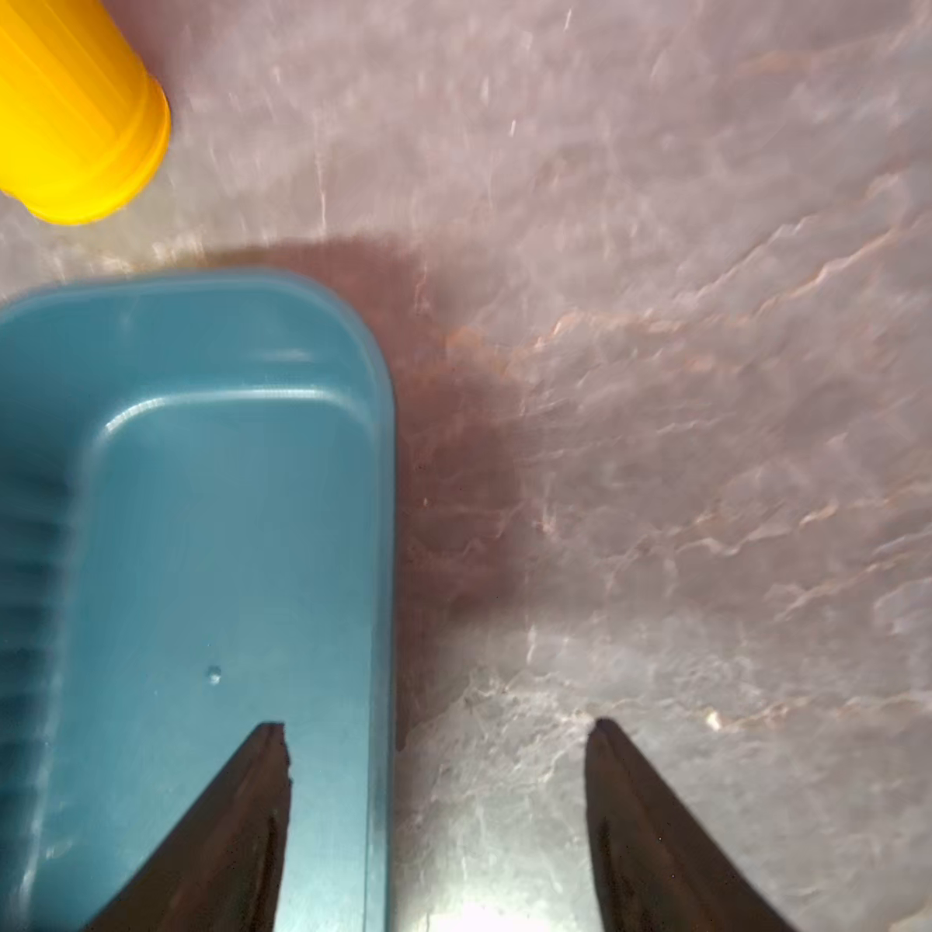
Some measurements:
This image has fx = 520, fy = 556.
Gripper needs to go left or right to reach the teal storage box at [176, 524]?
left
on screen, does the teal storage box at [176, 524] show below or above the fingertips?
above
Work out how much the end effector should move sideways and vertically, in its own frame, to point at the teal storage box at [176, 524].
4.1 inches left and 1.2 inches down
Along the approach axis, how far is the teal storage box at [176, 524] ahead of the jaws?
4.6 inches
